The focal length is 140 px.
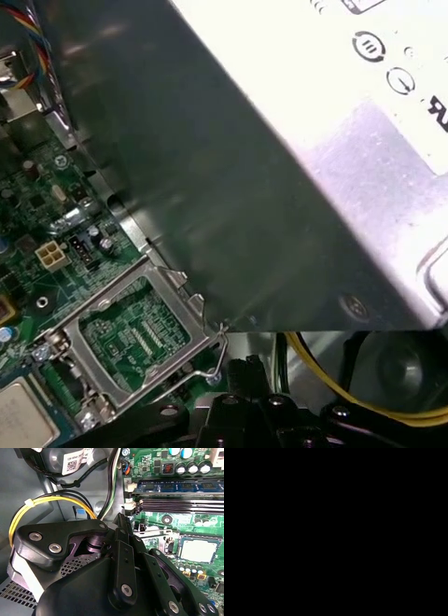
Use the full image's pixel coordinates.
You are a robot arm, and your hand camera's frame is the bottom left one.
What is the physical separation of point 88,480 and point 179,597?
156mm

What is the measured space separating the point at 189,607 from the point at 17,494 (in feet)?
0.605

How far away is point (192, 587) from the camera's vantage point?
0.300ft

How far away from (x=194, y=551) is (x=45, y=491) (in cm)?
20.8

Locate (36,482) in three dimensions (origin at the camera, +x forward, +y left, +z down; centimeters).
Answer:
(17.3, 9.4, -6.2)

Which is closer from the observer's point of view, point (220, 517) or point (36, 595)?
point (36, 595)

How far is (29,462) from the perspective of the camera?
0.346ft

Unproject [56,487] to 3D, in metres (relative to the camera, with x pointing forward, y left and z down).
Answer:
(0.196, 0.079, -0.062)

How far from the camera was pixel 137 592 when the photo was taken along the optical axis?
0.074 metres

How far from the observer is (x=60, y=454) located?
16.7 centimetres

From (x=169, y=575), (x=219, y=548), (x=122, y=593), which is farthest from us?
(x=219, y=548)

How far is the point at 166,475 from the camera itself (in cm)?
13.0

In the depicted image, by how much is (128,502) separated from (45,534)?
9.5 cm

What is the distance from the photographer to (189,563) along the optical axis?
0.187 m

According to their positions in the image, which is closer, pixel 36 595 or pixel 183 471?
pixel 36 595

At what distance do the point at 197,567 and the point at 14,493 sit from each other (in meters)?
0.239

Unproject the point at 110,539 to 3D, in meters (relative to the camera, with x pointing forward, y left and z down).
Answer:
(0.115, 0.001, 0.007)

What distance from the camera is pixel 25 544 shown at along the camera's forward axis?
6.5 cm

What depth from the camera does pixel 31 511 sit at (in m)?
0.167

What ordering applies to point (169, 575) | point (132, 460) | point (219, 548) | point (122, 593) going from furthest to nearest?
point (219, 548)
point (132, 460)
point (169, 575)
point (122, 593)

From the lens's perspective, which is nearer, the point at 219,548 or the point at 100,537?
the point at 100,537

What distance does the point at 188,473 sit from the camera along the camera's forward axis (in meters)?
0.122

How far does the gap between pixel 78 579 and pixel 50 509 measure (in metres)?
0.165
